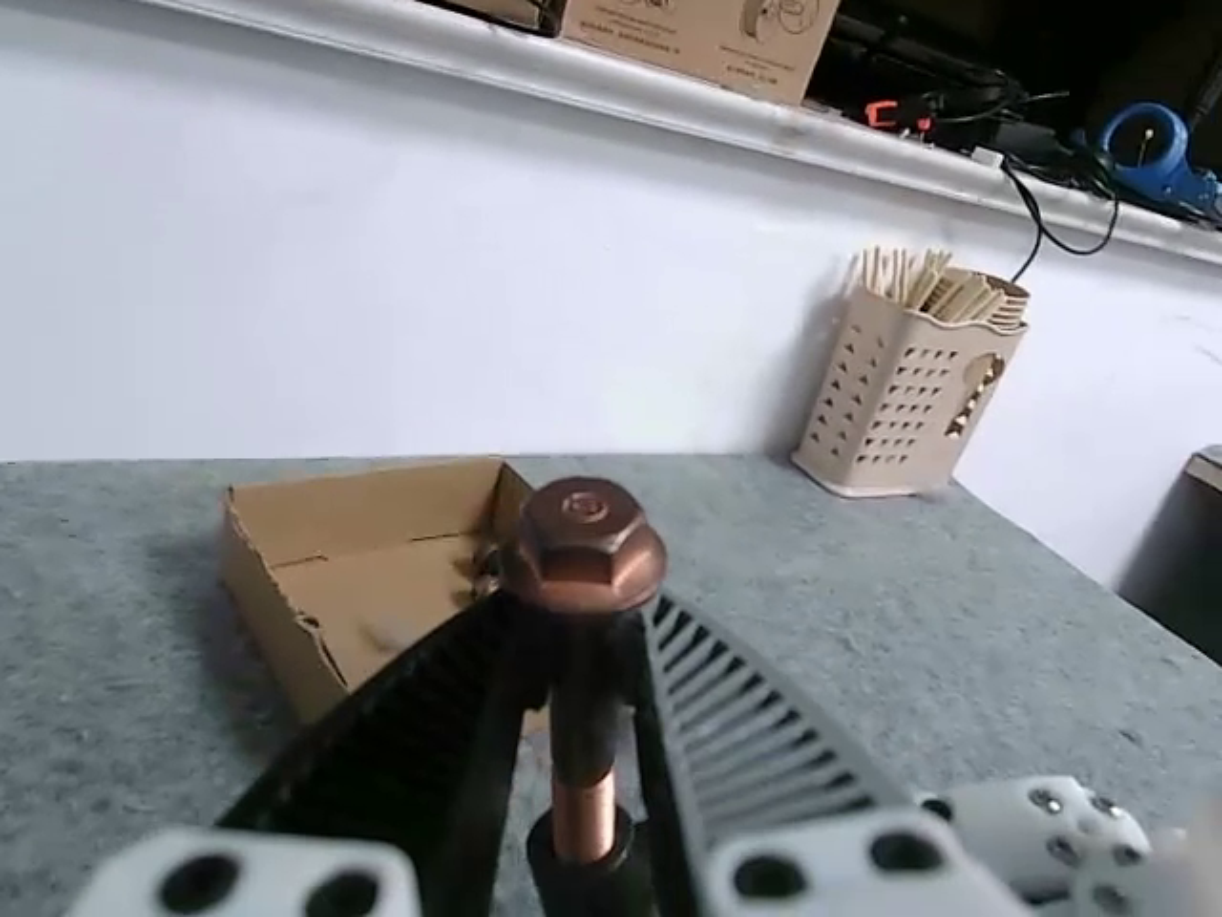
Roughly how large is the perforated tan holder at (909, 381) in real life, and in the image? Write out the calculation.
Physical span ≈ 15.3 cm
Opposite edges: (872, 496), (935, 319)
Apparent span = √((935 - 872)² + (496 - 319)²) = 188 px
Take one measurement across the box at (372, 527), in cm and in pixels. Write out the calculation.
Physical span ≈ 13.7 cm
Opposite edges: (248, 623), (460, 460)
Apparent span = √((460 - 248)² + (623 - 460)²) = 267 px
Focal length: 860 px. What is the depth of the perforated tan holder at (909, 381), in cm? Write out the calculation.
Depth = focal length · physical span / apparent span = 860 · 15.3 / 188 = 70.0 cm
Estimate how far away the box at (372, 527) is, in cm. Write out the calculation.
Depth = focal length · physical span / apparent span = 860 · 13.7 / 267 = 44.1 cm
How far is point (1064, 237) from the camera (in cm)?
75.0
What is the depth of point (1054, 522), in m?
1.05
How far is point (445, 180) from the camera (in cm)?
49.1
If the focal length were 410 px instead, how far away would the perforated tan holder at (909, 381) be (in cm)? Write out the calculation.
Depth = focal length · physical span / apparent span = 410 · 15.3 / 188 = 33.4 cm
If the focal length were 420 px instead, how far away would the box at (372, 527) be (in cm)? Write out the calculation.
Depth = focal length · physical span / apparent span = 420 · 13.7 / 267 = 21.6 cm
